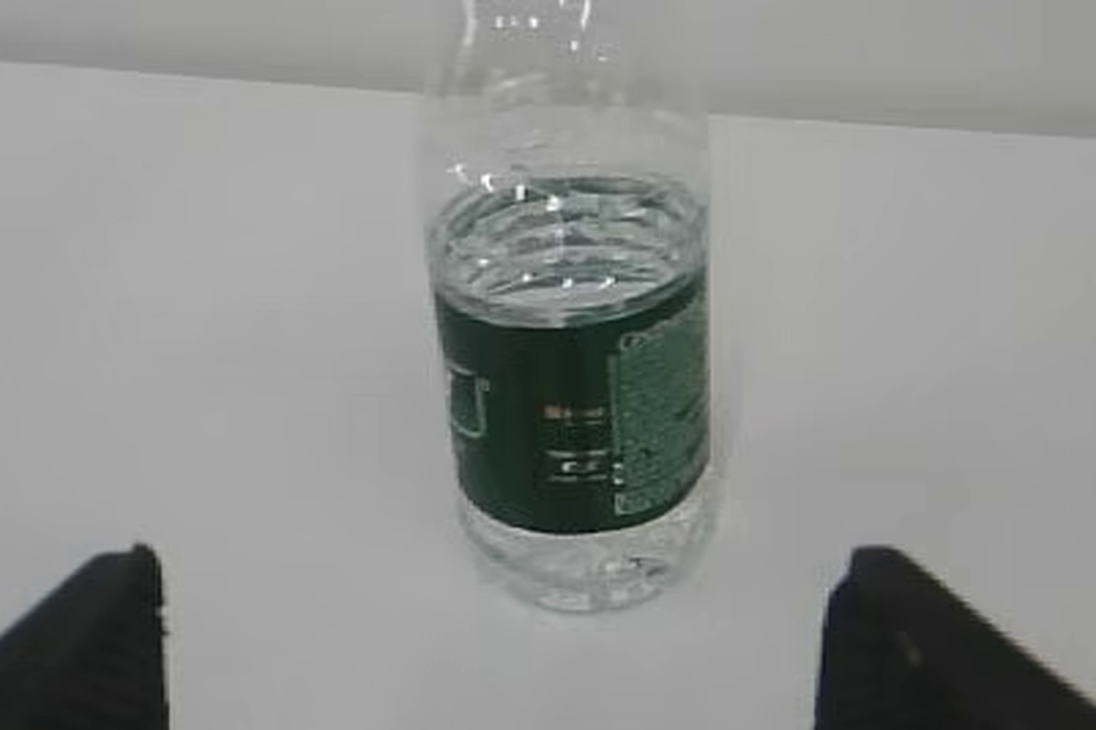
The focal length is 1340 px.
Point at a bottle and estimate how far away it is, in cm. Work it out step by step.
Pixel: (569, 231)
Edge pixels: (425, 197), (706, 179)
Size in pixels = √((706 - 425)² + (197 - 179)²) = 282 px
True size ≈ 5.7 cm
Depth = focal length × true size / size in pixels = 1340 × 5.7 / 282 = 27.1 cm
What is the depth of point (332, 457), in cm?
35.8
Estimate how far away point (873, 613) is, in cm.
10.8
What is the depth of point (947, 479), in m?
0.33
